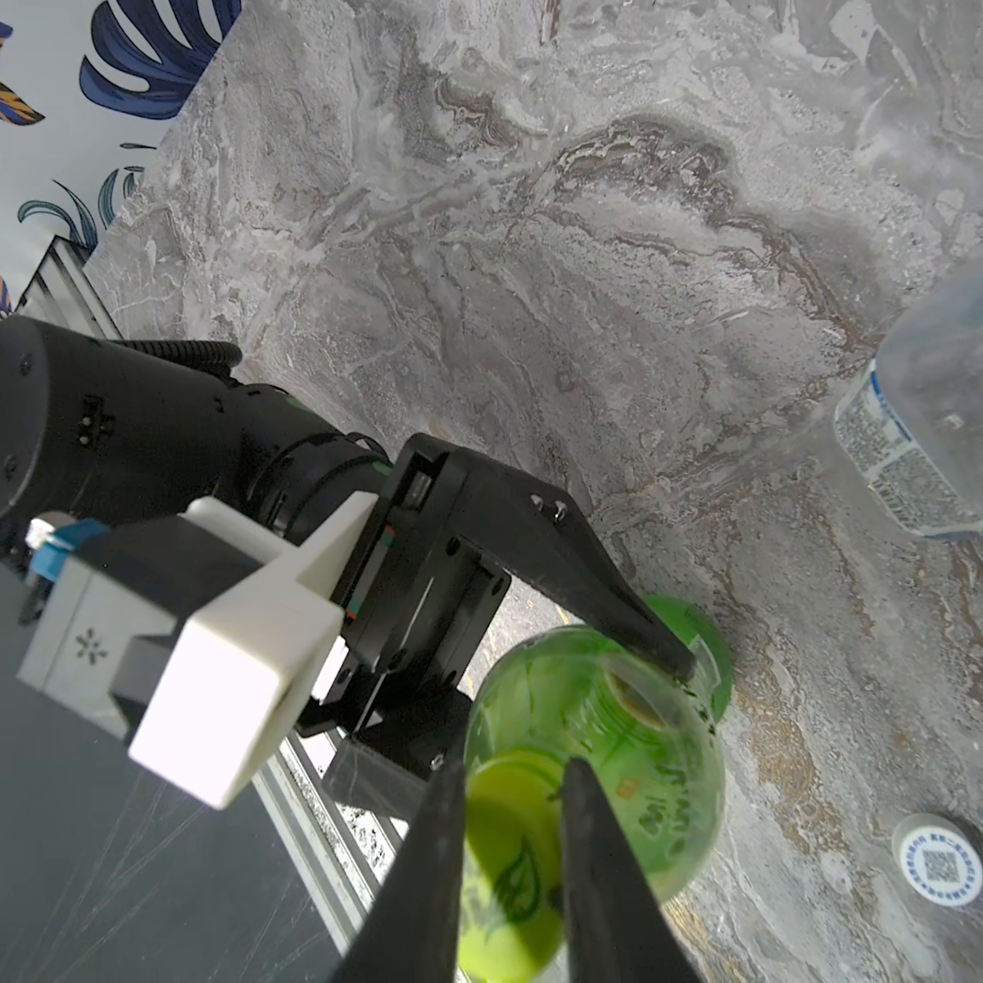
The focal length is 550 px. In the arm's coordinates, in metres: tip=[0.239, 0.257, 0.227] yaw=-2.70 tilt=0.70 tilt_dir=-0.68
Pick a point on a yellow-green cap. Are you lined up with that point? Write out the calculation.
Yellow-green cap: pixel (511, 919)
Where the gripper would land, going straight down: (526, 789)
Gap right in the image ≈ 0.000 m
Gap up in the image ≈ -0.016 m
Image right, in the arm's axes = (cos(yaw), sin(yaw)) = (cos(-2.70), sin(-2.70)) = (-0.904, -0.427)
Image up, in the arm's axes = (-sin(yaw), cos(yaw)) = (0.427, -0.904)
Move = gap right * image right + gap up * image up = 0.000 * (-0.904, -0.427) + (-0.016) * (0.427, -0.904) = (-0.007, 0.014) m
Goal = tip + move = (0.239, 0.257) + (-0.007, 0.014) = (0.232, 0.271) m
Distance to move = sqrt((-0.007)^2 + 0.014^2) = 0.016 m
Lined up (within 0.02 m)? 0.016 < 0.02, so yes
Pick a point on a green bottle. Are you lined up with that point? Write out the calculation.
Green bottle: pixel (571, 698)
Where the gripper would land, going straight down: (526, 789)
Gap right in the image ≈ 0.000 m
Gap up in the image ≈ 0.009 m
Image right, in the arm's axes = (cos(yaw), sin(yaw)) = (cos(-2.70), sin(-2.70)) = (-0.904, -0.427)
Image up, in the arm's axes = (-sin(yaw), cos(yaw)) = (0.427, -0.904)
Move = gap right * image right + gap up * image up = 0.000 * (-0.904, -0.427) + 0.009 * (0.427, -0.904) = (0.004, -0.008) m
Goal = tip + move = (0.239, 0.257) + (0.004, -0.008) = (0.243, 0.249) m
Distance to move = sqrt(0.004^2 + (-0.008)^2) = 0.009 m
Lined up (within 0.02 m)? 0.009 < 0.02, so yes
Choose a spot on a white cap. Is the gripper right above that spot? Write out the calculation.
White cap: pixel (937, 858)
Where the gripper would land, going straight down: (526, 789)
Gap right in the image ≈ 0.115 m
Gap up in the image ≈ -0.074 m
Image right, in the arm's axes = (cos(yaw), sin(yaw)) = (cos(-2.70), sin(-2.70)) = (-0.904, -0.427)
Image up, in the arm's axes = (-sin(yaw), cos(yaw)) = (0.427, -0.904)
Move = gap right * image right + gap up * image up = 0.115 * (-0.904, -0.427) + (-0.074) * (0.427, -0.904) = (-0.136, 0.018) m
Goal = tip + move = (0.239, 0.257) + (-0.136, 0.018) = (0.103, 0.275) m
Distance to move = sqrt((-0.136)^2 + 0.018^2) = 0.137 m
Lined up (within 0.02 m)? 0.137 >= 0.02, so no
